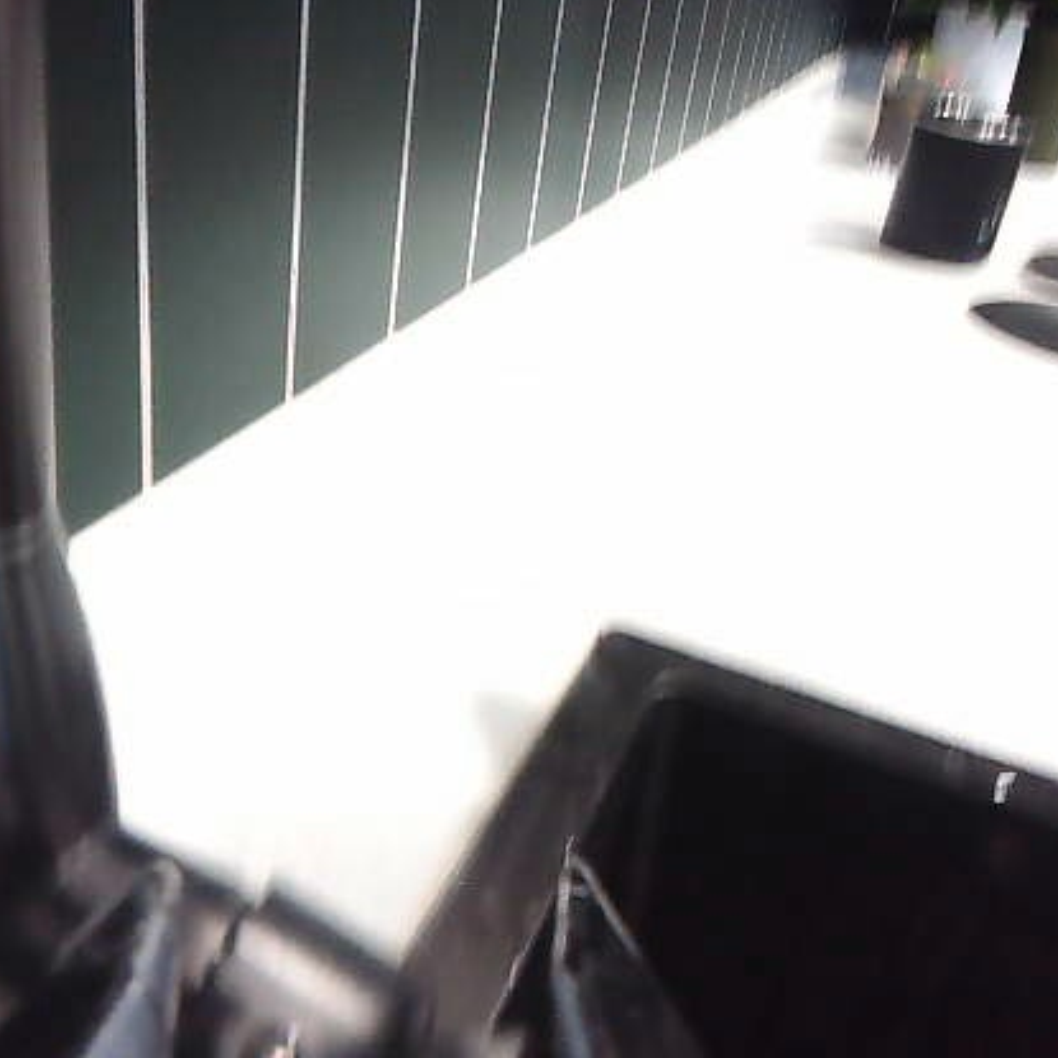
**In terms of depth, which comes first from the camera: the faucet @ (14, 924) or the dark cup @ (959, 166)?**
faucet

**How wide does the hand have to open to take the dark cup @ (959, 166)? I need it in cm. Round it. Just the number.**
8

